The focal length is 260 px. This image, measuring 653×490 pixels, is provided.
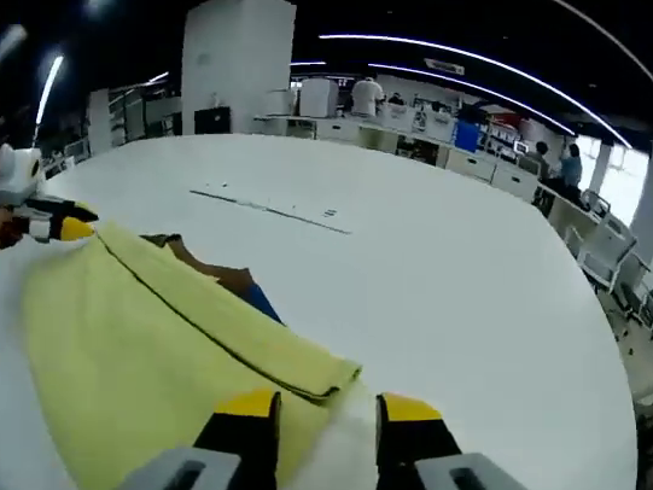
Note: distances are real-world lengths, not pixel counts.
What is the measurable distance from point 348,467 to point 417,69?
6460 mm

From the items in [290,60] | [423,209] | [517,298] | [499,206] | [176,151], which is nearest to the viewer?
[517,298]

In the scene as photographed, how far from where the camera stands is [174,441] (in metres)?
0.079

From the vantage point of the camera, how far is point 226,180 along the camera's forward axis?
0.433 m

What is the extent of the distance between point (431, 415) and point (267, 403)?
0.065 m

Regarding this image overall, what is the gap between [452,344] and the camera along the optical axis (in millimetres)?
168

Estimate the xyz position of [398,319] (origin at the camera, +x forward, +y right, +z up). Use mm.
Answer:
(189, 57, -58)

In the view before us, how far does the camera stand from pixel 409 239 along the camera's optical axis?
30.0 centimetres

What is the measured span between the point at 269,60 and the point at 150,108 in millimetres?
3523

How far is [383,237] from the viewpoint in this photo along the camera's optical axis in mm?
299

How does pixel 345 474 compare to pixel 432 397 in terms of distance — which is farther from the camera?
pixel 432 397

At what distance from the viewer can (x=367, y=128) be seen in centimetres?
219.5

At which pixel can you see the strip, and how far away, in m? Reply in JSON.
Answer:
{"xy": [274, 208], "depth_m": 0.341}

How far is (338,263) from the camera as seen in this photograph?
24.4 centimetres

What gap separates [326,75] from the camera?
193.55 inches

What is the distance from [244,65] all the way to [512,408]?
323.1 centimetres

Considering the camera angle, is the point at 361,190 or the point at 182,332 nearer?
the point at 182,332

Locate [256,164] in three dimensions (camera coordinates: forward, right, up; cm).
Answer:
(53.3, -15.3, 18.1)
